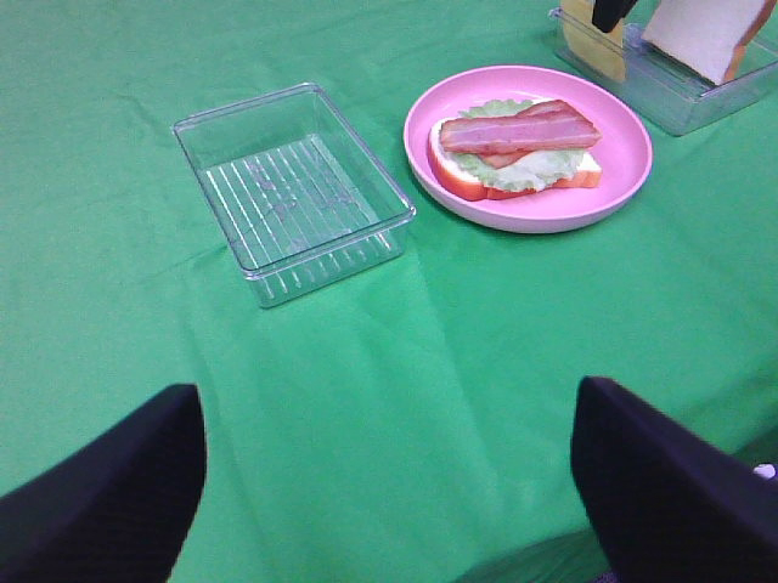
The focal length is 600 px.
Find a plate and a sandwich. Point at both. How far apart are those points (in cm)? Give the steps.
Plate: at (623, 151), depth ≈ 53.2 cm
Sandwich: at (508, 148), depth ≈ 50.5 cm
Gap across the image ≈ 10.6 cm
Depth gap = 53.2 - 50.5 = 2.7 cm
Distance = sqrt(gap across the image^2 + depth gap^2) = sqrt(10.6^2 + 2.7^2) = 10.9 cm
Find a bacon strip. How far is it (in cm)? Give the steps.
Location: (550, 124)
Edge pixels: (440, 133), (590, 122)
Span in the image = sqrt((590 - 440)^2 + (133 - 122)^2) = 150 px
Physical span ≈ 13.1 cm
Distance from the camera = focal length * physical span / span in the image = 600 * 13.1 / 150 = 52.4 cm
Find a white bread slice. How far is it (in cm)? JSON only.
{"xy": [706, 35], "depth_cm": 60.8}
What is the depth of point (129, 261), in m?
0.469
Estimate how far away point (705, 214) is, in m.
0.501
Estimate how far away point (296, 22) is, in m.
0.711
